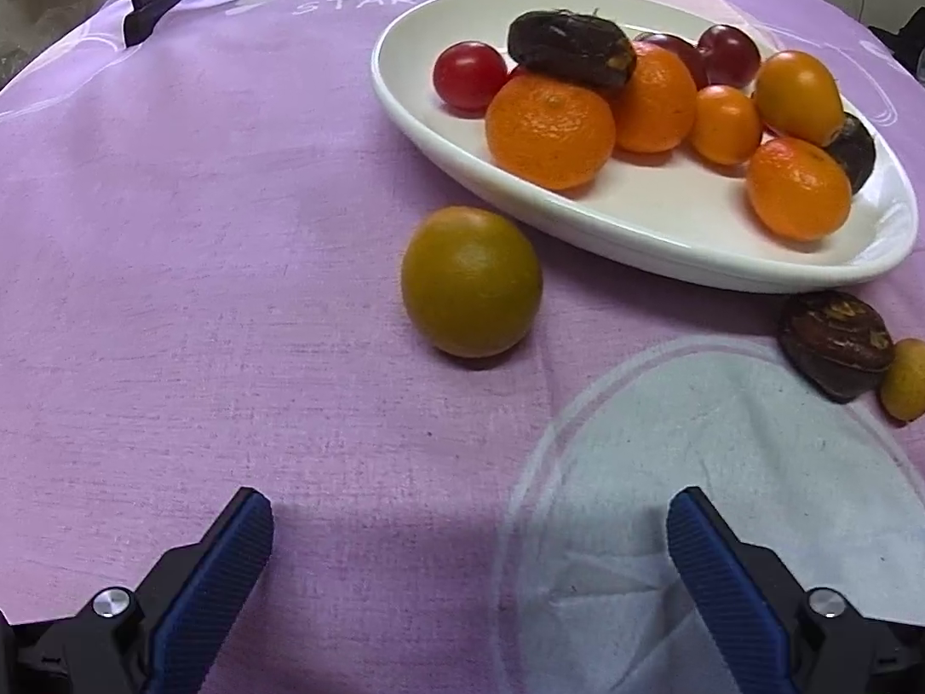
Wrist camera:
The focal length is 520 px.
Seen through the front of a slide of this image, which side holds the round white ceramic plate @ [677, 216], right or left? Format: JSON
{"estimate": "right"}
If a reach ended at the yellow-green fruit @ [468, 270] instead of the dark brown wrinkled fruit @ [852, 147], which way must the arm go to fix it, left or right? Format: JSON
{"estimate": "right"}
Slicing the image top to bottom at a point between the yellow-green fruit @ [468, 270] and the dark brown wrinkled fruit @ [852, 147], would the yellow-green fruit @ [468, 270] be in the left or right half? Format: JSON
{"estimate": "left"}
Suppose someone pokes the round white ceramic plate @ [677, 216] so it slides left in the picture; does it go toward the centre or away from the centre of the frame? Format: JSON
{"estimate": "toward the centre"}
